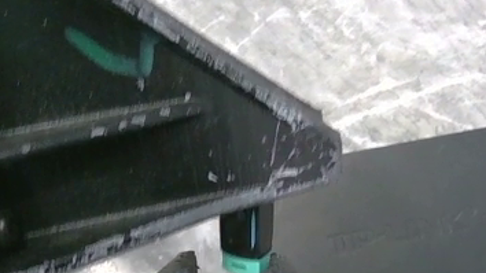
### Direction to move the flat matte-black rectangular switch seen at [418, 231] so it's aligned with the gripper (right/left, image frame)?
a: left
b: right
a

### Is it true that advancing the gripper 2 inches would make its fingertips undershoot the flat matte-black rectangular switch seen at [418, 231]?
a: Yes
b: No
a

